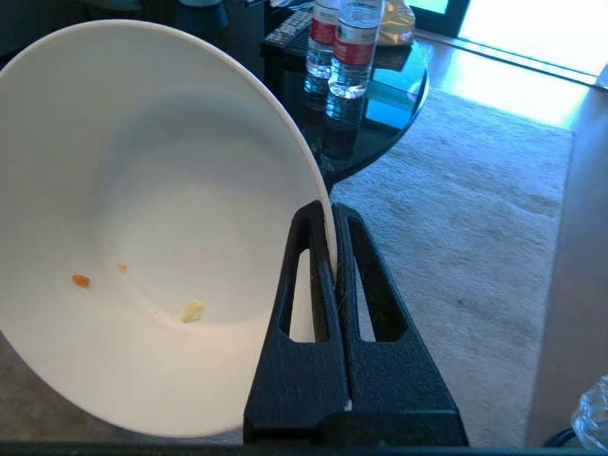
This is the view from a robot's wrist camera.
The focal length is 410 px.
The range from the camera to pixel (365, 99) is 70.3cm.
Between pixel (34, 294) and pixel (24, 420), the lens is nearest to pixel (34, 294).
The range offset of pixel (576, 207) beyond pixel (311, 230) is 109.5cm.
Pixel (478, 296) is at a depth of 98.6cm.
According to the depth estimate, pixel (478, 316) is 94.7cm from the camera.
